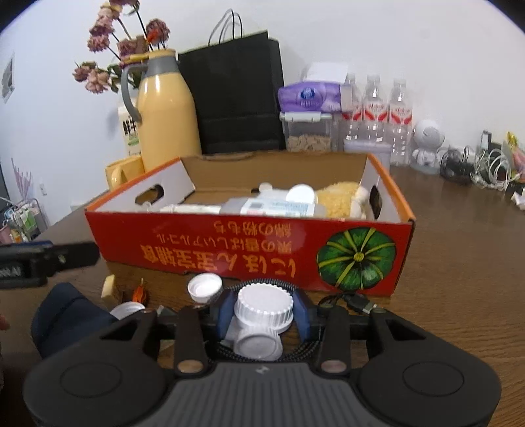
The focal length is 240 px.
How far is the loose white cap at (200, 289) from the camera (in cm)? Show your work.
Actual size ≈ 3.1 cm
Edge pixels: (191, 298), (218, 275)
Size in the image = √((218 − 191)² + (298 − 275)²) = 35 px
Depth = focal length × actual size / size in the image = 240 × 3.1 / 35 = 21.3 cm
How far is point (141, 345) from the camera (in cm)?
6.4
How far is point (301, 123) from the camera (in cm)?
46.4
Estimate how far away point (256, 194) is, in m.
0.402
